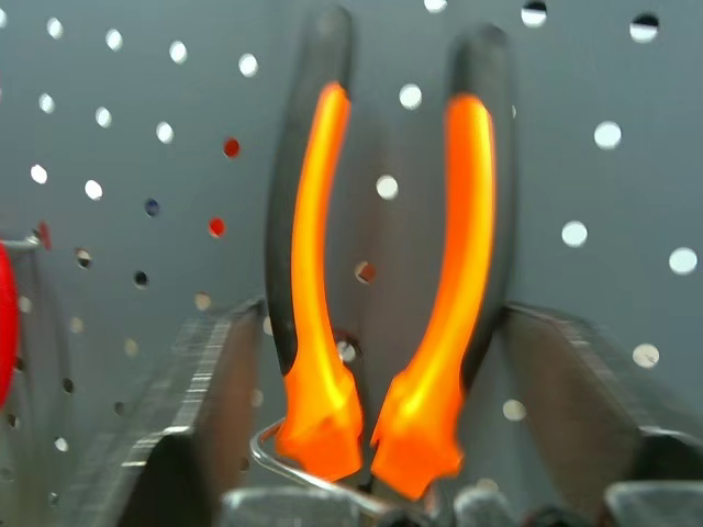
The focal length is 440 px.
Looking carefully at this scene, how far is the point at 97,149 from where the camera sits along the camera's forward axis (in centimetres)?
14.8

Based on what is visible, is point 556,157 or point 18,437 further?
point 18,437

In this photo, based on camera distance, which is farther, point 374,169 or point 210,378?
point 374,169

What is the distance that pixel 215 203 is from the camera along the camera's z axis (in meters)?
0.137

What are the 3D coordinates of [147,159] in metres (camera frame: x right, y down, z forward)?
(-0.066, -0.034, 0.143)

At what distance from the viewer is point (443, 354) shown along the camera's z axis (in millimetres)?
87

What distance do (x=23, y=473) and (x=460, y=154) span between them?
20.1 centimetres

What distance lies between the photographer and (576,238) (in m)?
0.109

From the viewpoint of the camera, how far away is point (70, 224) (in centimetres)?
15.2

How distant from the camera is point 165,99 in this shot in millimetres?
140

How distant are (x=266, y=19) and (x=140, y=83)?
4.8 centimetres

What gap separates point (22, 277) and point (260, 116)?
0.359 ft

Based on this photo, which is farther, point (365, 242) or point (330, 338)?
point (365, 242)

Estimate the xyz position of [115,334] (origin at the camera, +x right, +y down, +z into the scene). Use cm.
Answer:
(-8.2, 2.6, 15.3)

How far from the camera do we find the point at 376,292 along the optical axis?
0.406ft

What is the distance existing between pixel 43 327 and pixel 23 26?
108 mm

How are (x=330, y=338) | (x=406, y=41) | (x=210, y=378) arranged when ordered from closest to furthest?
1. (x=210, y=378)
2. (x=330, y=338)
3. (x=406, y=41)

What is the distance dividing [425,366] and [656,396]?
3.9 cm

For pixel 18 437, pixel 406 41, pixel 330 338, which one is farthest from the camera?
pixel 18 437

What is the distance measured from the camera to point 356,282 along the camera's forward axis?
0.411 feet

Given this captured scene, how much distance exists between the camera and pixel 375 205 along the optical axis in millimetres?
122

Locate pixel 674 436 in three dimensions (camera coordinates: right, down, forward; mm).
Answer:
(44, 24, 58)

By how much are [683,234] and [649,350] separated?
30mm
